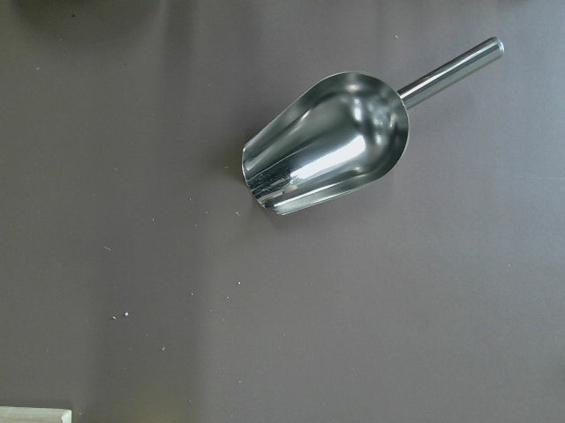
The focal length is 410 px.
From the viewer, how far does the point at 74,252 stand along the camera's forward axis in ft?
1.18

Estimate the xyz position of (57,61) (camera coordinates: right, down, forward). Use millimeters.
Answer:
(-204, -135, 369)

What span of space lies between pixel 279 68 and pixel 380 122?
0.11 metres

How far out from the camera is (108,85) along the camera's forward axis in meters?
0.37

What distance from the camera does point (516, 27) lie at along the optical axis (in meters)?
0.40

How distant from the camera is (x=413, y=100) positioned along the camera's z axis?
0.34 meters

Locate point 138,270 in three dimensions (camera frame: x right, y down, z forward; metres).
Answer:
(-0.129, 0.053, 0.363)

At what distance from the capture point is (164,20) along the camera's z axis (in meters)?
0.38

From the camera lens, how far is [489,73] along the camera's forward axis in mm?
392

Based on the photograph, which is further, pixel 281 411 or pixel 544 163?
pixel 544 163

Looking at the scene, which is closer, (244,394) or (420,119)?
(244,394)

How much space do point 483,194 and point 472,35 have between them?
154 mm

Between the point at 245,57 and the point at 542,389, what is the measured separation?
414 mm

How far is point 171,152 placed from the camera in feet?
1.21

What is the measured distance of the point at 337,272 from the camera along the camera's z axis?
373mm

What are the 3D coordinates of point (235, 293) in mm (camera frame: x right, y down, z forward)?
(-43, 75, 367)

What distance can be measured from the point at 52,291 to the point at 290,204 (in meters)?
0.22

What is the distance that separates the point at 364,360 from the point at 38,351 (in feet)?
0.94

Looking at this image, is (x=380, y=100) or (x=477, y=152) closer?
(x=380, y=100)

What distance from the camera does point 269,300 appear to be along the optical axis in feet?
1.21

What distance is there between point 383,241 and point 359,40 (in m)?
0.19
